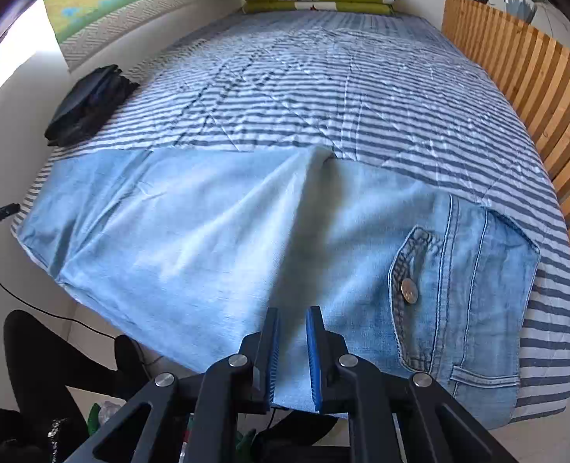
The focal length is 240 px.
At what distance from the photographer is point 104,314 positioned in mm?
180

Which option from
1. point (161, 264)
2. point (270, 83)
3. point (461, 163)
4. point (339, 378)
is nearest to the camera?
point (339, 378)

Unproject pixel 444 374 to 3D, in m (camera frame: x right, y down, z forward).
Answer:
(0.111, 0.097, 0.117)

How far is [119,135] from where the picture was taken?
1.335 ft

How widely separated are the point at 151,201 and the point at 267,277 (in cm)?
16.9

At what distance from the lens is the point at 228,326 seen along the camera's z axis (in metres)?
0.162

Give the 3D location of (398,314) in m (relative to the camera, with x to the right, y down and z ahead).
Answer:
(0.077, 0.054, 0.142)

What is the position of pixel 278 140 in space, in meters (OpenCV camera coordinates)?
(-0.008, -0.117, 0.294)

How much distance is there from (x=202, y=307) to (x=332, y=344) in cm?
12.3

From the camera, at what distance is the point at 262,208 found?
0.641 ft

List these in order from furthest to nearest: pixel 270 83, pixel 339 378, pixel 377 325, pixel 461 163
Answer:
pixel 270 83, pixel 461 163, pixel 377 325, pixel 339 378

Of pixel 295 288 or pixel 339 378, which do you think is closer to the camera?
pixel 339 378

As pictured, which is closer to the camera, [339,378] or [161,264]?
[339,378]

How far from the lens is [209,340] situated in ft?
0.523

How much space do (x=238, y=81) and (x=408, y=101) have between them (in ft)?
1.041

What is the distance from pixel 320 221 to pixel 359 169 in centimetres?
6.6

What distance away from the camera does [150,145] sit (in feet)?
1.146

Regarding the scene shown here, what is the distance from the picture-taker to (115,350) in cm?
59.3

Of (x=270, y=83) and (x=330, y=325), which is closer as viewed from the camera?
(x=330, y=325)

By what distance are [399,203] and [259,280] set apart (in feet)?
0.434

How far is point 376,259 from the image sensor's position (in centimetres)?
17.0

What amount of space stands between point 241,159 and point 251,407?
0.749ft

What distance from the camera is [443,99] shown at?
32.1cm
